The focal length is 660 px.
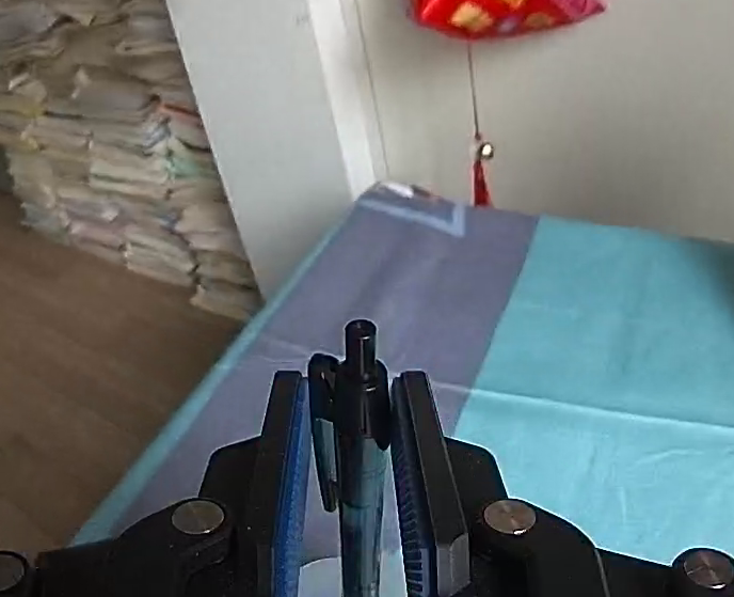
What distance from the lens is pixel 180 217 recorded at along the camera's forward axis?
4.012ft

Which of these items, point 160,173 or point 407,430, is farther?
point 160,173

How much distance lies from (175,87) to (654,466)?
934 millimetres

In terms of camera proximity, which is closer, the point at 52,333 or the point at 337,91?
the point at 337,91

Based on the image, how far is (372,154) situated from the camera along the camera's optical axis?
847 mm

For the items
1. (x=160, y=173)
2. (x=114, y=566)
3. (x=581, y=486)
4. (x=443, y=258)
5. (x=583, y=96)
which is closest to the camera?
(x=114, y=566)

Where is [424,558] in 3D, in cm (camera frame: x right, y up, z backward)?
(0.7, -3.3, -7.9)

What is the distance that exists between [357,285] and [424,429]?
414 millimetres

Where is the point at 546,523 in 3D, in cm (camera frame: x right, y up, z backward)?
(2.3, -3.0, -8.1)

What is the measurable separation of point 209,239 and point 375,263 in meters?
0.751

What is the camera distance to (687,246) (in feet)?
1.566

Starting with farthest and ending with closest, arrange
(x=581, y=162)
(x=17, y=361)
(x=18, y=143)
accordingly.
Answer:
1. (x=18, y=143)
2. (x=17, y=361)
3. (x=581, y=162)

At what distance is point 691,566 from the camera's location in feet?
0.231

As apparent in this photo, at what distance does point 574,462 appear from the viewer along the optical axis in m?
0.366

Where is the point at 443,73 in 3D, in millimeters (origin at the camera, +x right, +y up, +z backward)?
(89, 257, -722)

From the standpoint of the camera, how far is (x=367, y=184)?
85.8 centimetres

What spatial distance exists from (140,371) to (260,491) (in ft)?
4.009

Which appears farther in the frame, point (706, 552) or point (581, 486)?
point (581, 486)

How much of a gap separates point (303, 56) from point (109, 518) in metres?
0.556

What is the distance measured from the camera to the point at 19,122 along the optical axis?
1.377 metres

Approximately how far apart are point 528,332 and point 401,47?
42.5 centimetres

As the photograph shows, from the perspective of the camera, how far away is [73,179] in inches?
54.94

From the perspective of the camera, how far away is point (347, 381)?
12.4 centimetres
